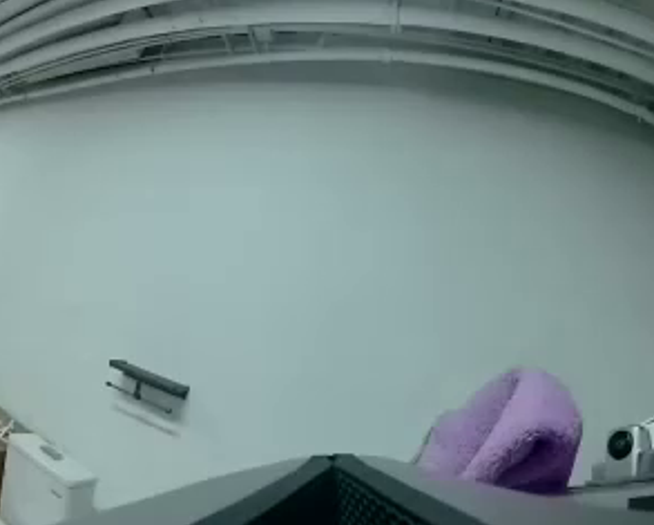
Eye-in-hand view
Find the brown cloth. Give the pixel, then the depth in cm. This photo doesn't show any brown cloth.
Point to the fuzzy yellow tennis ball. I can't tell, because I don't see any fuzzy yellow tennis ball.
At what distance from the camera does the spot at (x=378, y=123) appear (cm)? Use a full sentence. The camera is separated from the spot at (x=378, y=123) by 135 cm.
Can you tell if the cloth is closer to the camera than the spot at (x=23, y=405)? Yep
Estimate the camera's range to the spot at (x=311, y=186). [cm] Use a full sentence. The estimated depth of the spot at (x=311, y=186) from the camera is 127 cm.
